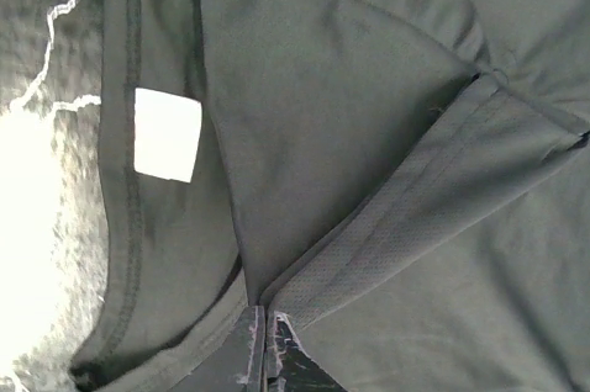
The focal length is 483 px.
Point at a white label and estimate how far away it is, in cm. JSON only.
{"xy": [170, 133], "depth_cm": 19.0}
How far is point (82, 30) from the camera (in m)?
0.172
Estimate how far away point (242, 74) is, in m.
0.185
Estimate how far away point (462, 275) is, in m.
0.249
